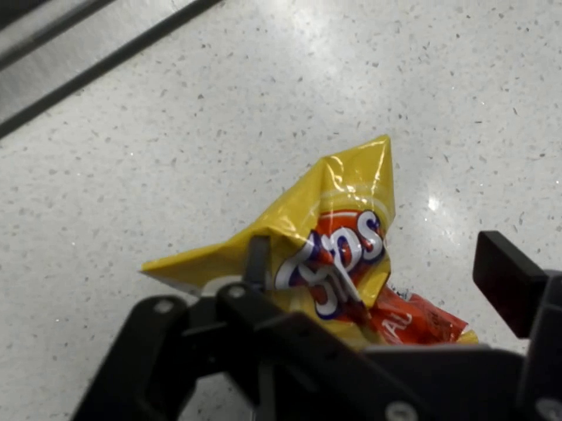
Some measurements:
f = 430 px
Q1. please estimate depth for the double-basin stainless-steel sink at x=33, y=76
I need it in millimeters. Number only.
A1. 220

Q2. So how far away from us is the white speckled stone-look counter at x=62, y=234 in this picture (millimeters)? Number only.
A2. 228

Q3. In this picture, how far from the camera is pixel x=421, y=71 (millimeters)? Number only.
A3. 238

